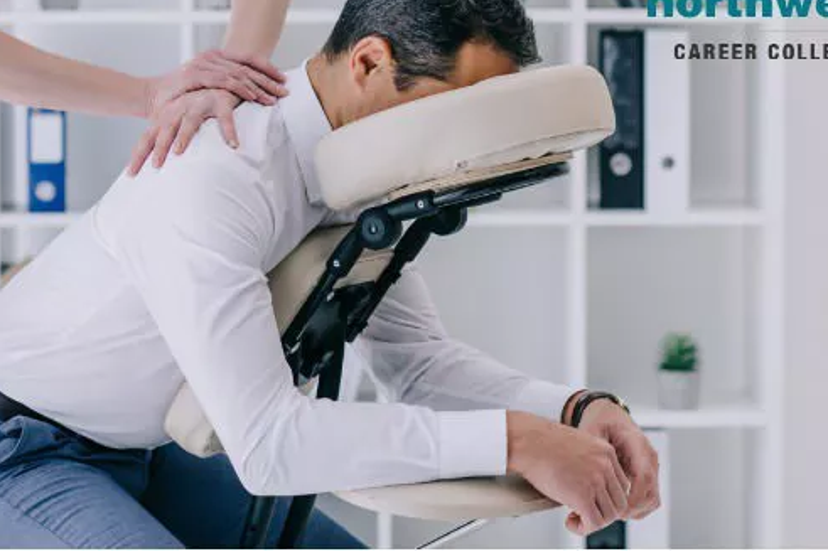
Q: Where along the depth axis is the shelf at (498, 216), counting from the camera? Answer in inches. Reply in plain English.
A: Relative to the camera, the shelf at (498, 216) sits at a depth of 135.3 in.
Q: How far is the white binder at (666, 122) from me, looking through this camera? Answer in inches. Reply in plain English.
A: The distance between the lens and the white binder at (666, 122) is 136.4 in.
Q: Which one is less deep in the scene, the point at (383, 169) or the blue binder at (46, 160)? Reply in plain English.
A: Between the point at (383, 169) and the blue binder at (46, 160), the one more in the foreground is the point at (383, 169).
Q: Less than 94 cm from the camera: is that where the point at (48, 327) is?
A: No
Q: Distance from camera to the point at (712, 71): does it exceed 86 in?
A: Yes
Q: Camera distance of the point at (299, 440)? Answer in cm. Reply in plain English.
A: Along the camera's viewing axis, the point at (299, 440) is 211.5 cm out.
